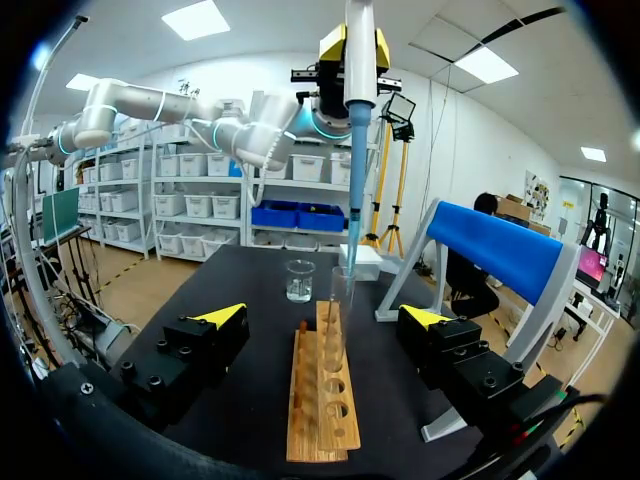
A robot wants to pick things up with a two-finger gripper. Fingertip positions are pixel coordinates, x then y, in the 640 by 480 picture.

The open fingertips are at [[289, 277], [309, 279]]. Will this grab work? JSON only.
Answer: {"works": false, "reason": "too_narrow"}

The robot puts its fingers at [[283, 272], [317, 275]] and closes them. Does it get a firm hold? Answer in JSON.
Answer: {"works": true}

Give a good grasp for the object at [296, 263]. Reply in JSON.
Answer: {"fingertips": [[281, 276], [318, 279]]}

